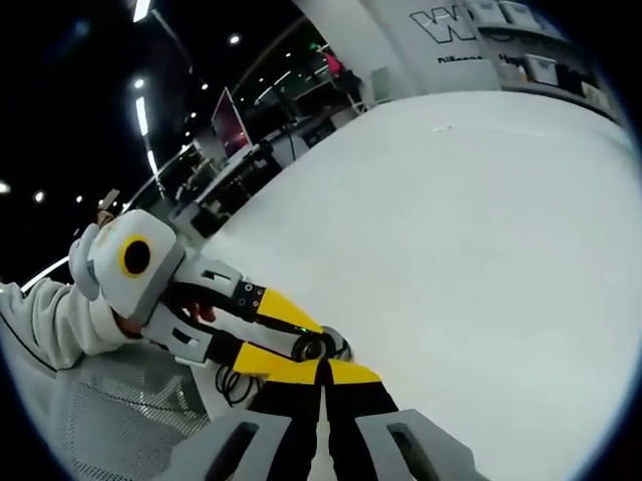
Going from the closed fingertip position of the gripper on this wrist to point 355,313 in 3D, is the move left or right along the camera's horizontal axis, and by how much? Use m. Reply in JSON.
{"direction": "right", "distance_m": 0.021}

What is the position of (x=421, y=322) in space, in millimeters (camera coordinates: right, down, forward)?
(68, 47, 130)

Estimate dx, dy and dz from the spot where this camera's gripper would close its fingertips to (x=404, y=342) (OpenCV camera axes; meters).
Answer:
(0.050, -0.003, 0.001)

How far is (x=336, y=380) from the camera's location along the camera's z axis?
0.253 feet

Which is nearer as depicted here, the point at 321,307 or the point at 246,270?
the point at 321,307

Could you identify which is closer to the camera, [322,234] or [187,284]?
[187,284]

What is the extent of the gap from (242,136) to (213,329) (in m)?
0.650

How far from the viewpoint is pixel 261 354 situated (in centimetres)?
11.6

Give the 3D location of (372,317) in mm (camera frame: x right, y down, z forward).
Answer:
(37, 47, 153)

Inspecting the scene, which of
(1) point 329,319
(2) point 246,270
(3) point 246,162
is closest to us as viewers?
(1) point 329,319

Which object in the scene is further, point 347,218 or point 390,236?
point 347,218

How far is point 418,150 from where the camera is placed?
307 millimetres

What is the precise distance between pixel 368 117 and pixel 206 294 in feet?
2.747

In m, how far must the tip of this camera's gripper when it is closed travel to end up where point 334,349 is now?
0.003

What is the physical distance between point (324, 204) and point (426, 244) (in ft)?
0.600

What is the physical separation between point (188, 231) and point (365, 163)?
3772mm

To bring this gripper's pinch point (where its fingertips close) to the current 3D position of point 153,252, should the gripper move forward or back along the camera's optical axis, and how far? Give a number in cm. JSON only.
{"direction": "back", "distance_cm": 2.2}

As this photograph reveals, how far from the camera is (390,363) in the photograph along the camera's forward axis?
0.121m

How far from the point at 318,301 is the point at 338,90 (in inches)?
98.39

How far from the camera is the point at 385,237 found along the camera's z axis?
205mm

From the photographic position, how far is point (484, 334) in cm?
9.9

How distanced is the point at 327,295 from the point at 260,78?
3800 mm

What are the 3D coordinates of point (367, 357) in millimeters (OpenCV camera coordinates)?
(30, 71, 132)

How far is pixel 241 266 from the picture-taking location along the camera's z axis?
31.4 centimetres

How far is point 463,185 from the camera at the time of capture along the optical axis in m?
0.197

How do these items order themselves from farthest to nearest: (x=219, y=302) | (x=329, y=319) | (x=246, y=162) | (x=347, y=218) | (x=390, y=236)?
(x=246, y=162) > (x=347, y=218) > (x=390, y=236) > (x=329, y=319) > (x=219, y=302)

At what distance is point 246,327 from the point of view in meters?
0.211
